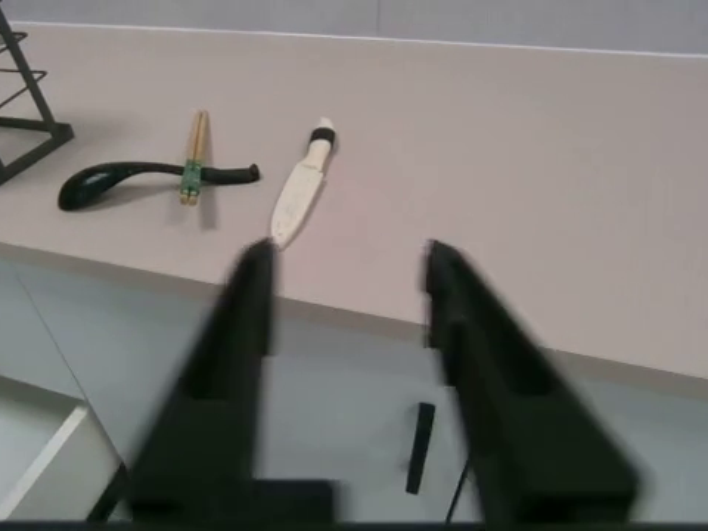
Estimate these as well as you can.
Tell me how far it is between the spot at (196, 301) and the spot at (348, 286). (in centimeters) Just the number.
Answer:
11.6
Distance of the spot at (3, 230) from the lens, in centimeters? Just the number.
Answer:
36.0
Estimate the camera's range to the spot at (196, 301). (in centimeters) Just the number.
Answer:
34.8
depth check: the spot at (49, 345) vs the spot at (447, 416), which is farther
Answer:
spot at (49, 345)
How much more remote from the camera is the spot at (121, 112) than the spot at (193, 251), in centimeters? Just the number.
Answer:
20.2
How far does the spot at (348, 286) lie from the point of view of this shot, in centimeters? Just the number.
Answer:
32.2
